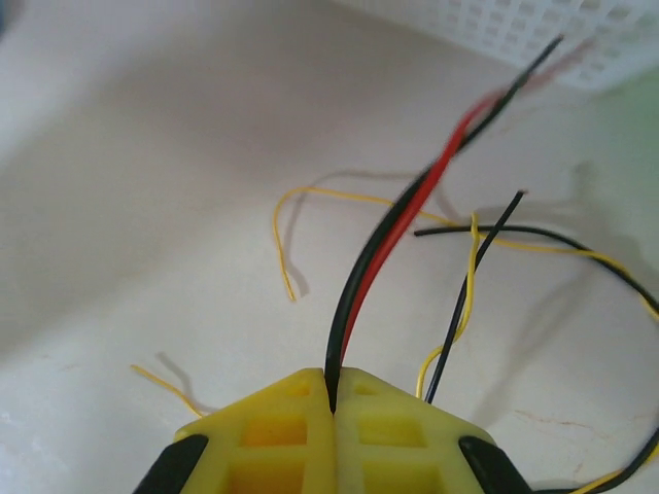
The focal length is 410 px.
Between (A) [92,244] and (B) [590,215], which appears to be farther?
(A) [92,244]

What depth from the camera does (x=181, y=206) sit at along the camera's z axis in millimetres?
236

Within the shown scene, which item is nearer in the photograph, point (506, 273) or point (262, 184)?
point (506, 273)

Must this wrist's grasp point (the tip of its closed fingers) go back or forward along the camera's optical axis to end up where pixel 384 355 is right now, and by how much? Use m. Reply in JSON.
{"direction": "forward", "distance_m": 0.115}

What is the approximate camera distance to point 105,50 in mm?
263

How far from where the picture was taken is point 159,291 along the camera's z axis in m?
0.227

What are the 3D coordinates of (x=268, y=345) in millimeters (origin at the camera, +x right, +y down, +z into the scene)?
(-31, 52, 215)

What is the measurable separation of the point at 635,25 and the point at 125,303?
10.67 inches

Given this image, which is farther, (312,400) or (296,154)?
(296,154)

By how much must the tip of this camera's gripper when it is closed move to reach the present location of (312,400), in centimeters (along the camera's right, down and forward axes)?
(-0.4, -0.5, -1.8)

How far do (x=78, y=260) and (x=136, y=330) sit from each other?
0.186 feet

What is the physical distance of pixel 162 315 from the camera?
0.224m

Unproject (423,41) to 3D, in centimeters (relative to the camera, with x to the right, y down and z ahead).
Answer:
(5.8, -12.3, 24.1)

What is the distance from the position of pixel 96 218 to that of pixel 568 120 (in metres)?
0.278

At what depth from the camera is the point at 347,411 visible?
2.84 inches

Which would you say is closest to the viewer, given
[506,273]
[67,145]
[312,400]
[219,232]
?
[312,400]

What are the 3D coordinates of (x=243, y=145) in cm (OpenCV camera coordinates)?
(-5.0, -6.0, 24.0)

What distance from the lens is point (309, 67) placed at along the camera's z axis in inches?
9.68

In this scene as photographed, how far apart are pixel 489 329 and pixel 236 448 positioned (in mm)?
174

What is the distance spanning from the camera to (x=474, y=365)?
20.3 centimetres

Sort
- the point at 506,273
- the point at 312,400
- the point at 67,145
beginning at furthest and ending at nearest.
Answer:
the point at 67,145, the point at 506,273, the point at 312,400

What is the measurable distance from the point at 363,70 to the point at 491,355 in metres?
0.176

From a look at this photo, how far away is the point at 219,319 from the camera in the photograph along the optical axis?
0.221 meters

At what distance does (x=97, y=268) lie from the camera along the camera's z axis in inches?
9.20

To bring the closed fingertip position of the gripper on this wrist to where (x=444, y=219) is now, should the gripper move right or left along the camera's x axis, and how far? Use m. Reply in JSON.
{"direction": "right", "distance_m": 0.062}

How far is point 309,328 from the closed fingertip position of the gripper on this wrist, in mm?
122

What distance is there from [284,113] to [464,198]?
11.5 cm
